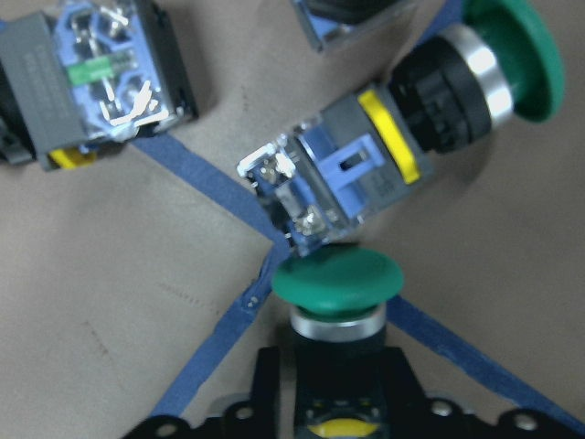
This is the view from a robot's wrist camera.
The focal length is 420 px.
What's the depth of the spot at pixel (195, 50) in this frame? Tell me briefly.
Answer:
Somewhere near 5.2 inches.
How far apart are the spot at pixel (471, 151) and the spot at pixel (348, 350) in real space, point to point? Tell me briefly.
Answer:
Around 2.9 inches.
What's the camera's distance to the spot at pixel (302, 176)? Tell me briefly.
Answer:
4.2 inches or so.
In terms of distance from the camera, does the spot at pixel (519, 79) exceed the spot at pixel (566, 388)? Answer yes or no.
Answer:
no
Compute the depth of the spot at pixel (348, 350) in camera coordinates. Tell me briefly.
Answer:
Its depth is about 4.7 inches.
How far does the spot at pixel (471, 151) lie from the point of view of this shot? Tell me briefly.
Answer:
That's 5.4 inches.
